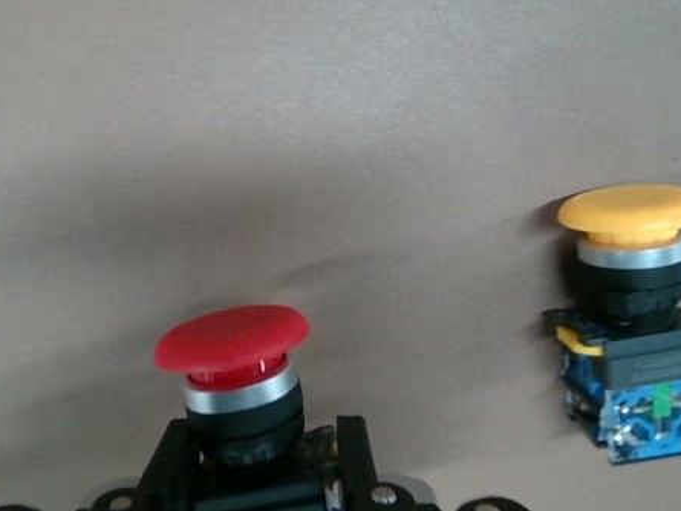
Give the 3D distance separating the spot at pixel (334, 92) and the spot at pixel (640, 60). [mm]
around 97 millimeters

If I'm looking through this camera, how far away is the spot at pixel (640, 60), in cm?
around 18.8 centimeters

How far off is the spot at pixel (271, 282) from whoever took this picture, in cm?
around 19.0 centimeters

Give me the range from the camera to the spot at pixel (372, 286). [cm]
around 19.3 centimeters

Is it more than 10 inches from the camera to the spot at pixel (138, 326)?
no

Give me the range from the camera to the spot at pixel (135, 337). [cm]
around 18.9 centimeters

